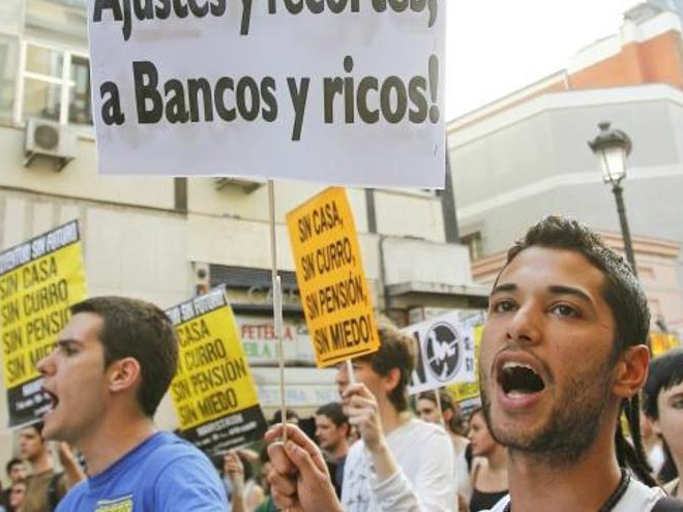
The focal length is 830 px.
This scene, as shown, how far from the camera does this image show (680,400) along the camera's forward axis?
3.11m

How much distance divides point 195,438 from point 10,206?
7231 mm

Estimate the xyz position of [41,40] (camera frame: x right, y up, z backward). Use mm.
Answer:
(-4877, 3507, -13681)

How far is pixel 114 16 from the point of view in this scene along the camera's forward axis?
280 cm

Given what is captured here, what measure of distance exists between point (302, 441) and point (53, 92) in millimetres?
12564

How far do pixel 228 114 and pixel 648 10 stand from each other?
109ft

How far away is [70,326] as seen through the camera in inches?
126

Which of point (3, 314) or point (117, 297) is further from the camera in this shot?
point (3, 314)

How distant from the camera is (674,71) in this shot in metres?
29.2

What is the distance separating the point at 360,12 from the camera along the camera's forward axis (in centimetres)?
279

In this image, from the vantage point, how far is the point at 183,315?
24.2 ft

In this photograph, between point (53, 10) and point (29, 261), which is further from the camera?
point (53, 10)

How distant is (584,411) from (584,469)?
123 mm

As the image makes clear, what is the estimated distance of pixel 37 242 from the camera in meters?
7.03

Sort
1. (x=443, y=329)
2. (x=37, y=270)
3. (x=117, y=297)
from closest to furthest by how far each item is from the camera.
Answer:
(x=117, y=297)
(x=37, y=270)
(x=443, y=329)

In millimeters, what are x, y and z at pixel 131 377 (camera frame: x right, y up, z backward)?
(-777, -450, -3106)

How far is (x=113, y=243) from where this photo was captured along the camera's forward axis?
13.4 m

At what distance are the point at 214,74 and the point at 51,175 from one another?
1116 cm

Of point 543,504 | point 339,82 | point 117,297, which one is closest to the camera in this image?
point 543,504

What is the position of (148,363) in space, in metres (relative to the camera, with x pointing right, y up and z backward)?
(-0.73, -0.41, -3.17)

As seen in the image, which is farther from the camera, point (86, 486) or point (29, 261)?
point (29, 261)

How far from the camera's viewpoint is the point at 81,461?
6628mm

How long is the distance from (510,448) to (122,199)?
12674 mm
